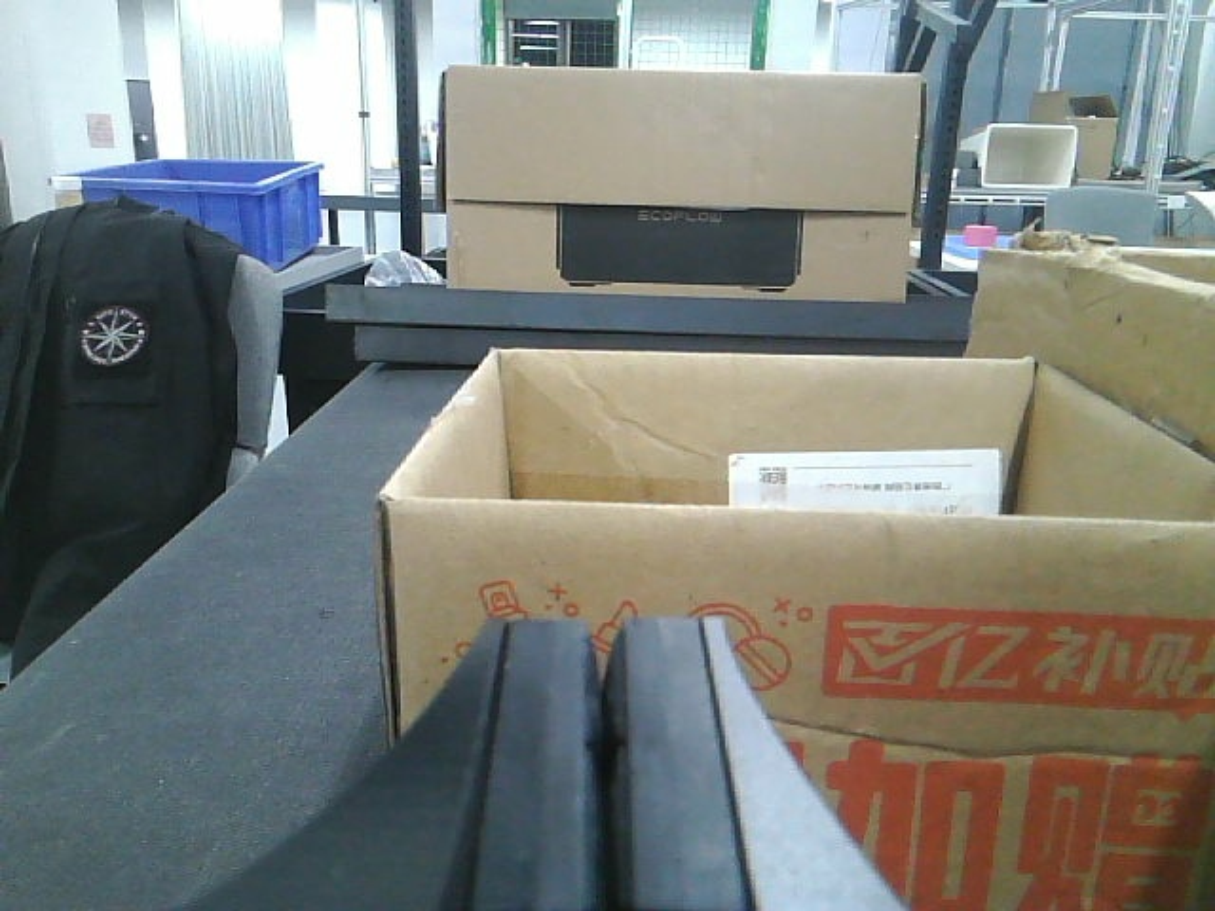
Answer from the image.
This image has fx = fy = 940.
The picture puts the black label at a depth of 99.5 cm.
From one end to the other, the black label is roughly 25.6 cm.
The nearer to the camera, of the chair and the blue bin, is the chair.
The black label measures 7.9 cm across.
